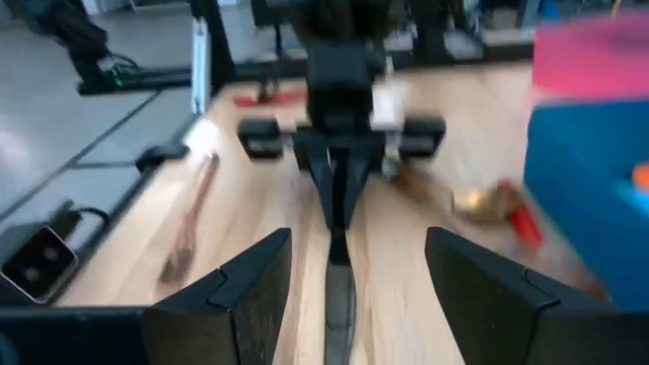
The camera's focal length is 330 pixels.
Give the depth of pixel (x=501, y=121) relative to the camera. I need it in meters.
0.396 meters.
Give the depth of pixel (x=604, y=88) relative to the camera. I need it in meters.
0.375 meters.
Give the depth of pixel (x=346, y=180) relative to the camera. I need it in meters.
0.294 meters.
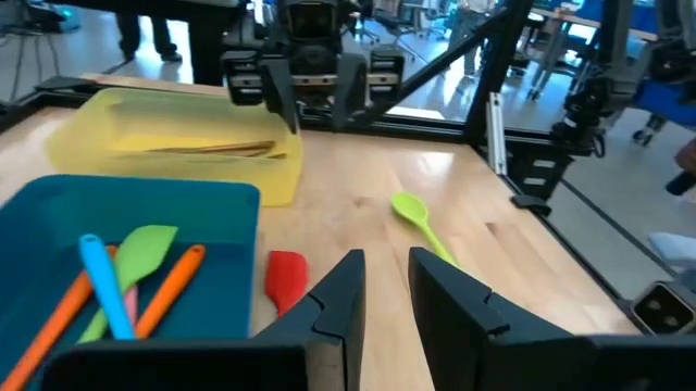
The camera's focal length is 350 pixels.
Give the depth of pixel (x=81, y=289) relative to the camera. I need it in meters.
0.274 meters.
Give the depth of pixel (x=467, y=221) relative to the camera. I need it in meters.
0.464 meters.
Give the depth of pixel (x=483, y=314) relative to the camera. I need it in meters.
0.065 meters.
